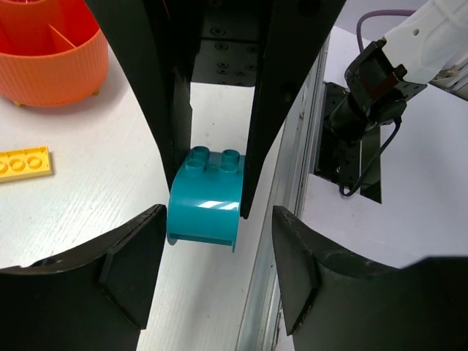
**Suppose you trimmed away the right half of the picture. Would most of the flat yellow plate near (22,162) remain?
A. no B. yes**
B

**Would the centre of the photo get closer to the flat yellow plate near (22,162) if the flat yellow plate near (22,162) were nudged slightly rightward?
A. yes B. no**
A

